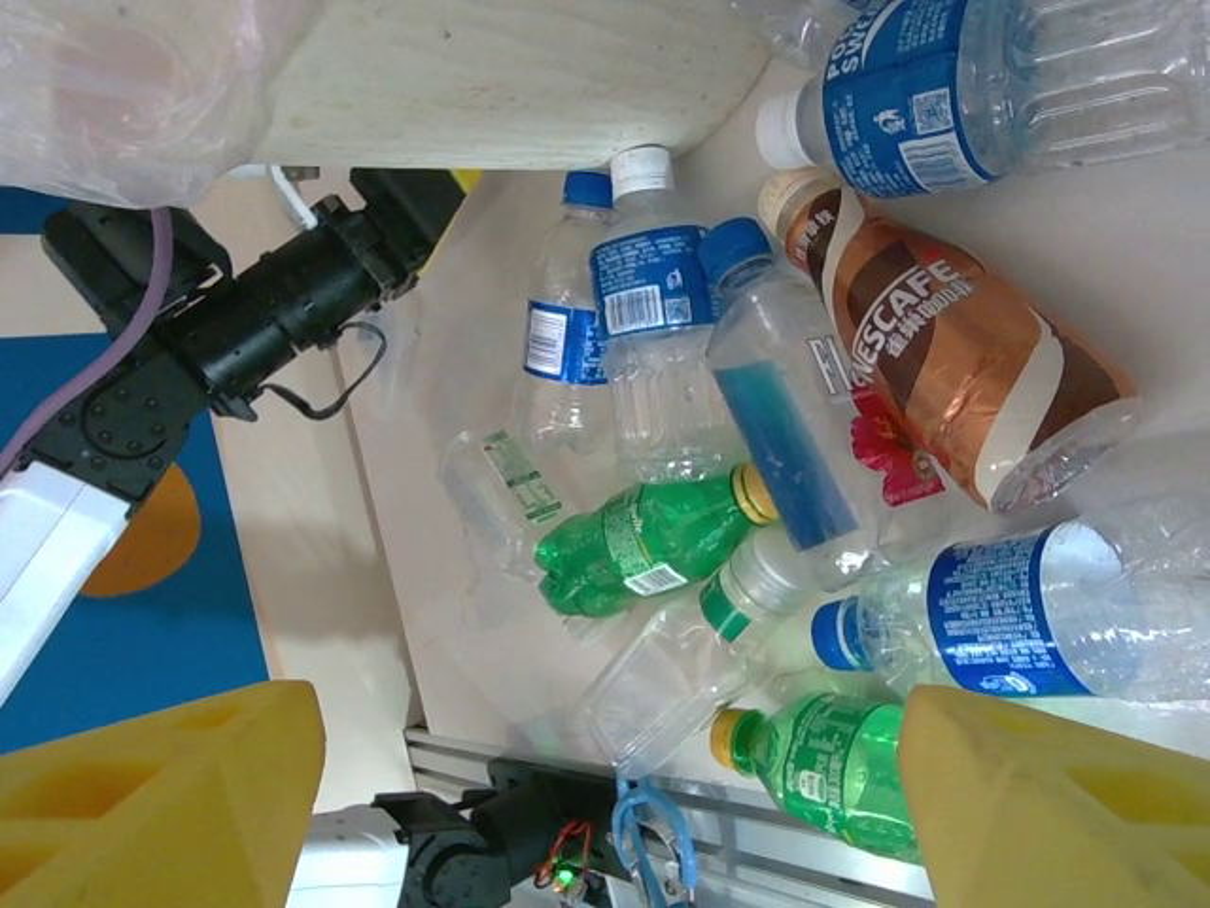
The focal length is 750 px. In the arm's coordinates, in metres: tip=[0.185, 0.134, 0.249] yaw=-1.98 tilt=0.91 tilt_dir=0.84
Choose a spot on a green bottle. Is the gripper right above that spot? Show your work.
Green bottle: pixel (821, 755)
Where the gripper would land: (1176, 458)
Error right in the image ~ -0.090 m
Error up in the image ~ -0.135 m
Image right, in the arm's axes = (cos(yaw), sin(yaw)) = (cos(-1.98), sin(-1.98)) = (-0.398, -0.917)
Image up, in the arm's axes = (-sin(yaw), cos(yaw)) = (0.917, -0.398)
Move = error right * image right + error up * image up = -0.090 * (-0.398, -0.917) + (-0.135) * (0.917, -0.398) = (-0.088, 0.136) m
Target = tip + move = (0.185, 0.134) + (-0.088, 0.136) = (0.097, 0.270) m
Distance to move = sqrt((-0.088)**2 + 0.136**2) = 0.162 m
Lined up (within 0.02 m)? 0.162 >= 0.02, so no
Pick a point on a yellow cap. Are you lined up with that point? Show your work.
Yellow cap: pixel (753, 500)
Where the gripper would land: (1176, 458)
Error right in the image ~ -0.154 m
Error up in the image ~ -0.044 m
Image right, in the arm's axes = (cos(yaw), sin(yaw)) = (cos(-1.98), sin(-1.98)) = (-0.398, -0.917)
Image up, in the arm's axes = (-sin(yaw), cos(yaw)) = (0.917, -0.398)
Move = error right * image right + error up * image up = -0.154 * (-0.398, -0.917) + (-0.044) * (0.917, -0.398) = (0.021, 0.159) m
Target = tip + move = (0.185, 0.134) + (0.021, 0.159) = (0.206, 0.293) m
Distance to move = sqrt(0.021**2 + 0.159**2) = 0.160 m
Lined up (within 0.02 m)? 0.160 >= 0.02, so no
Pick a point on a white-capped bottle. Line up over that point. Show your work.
White-capped bottle: pixel (656, 307)
Where the gripper would land: (1176, 458)
Error right in the image ~ -0.193 m
Error up in the image ~ 0.045 m
Image right, in the arm's axes = (cos(yaw), sin(yaw)) = (cos(-1.98), sin(-1.98)) = (-0.398, -0.917)
Image up, in the arm's axes = (-sin(yaw), cos(yaw)) = (0.917, -0.398)
Move = error right * image right + error up * image up = -0.193 * (-0.398, -0.917) + 0.045 * (0.917, -0.398) = (0.118, 0.159) m
Target = tip + move = (0.185, 0.134) + (0.118, 0.159) = (0.303, 0.293) m
Distance to move = sqrt(0.118**2 + 0.159**2) = 0.198 m
Lined up before the move (within 0.02 m)? 0.198 >= 0.02, so no
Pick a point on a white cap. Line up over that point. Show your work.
White cap: pixel (779, 140)
Where the gripper would land: (1176, 458)
Error right in the image ~ -0.130 m
Error up in the image ~ 0.109 m
Image right, in the arm's axes = (cos(yaw), sin(yaw)) = (cos(-1.98), sin(-1.98)) = (-0.398, -0.917)
Image up, in the arm's axes = (-sin(yaw), cos(yaw)) = (0.917, -0.398)
Move = error right * image right + error up * image up = -0.130 * (-0.398, -0.917) + 0.109 * (0.917, -0.398) = (0.152, 0.076) m
Target = tip + move = (0.185, 0.134) + (0.152, 0.076) = (0.337, 0.210) m
Distance to move = sqrt(0.152**2 + 0.076**2) = 0.170 m
Lined up before the move (within 0.02 m)? 0.170 >= 0.02, so no
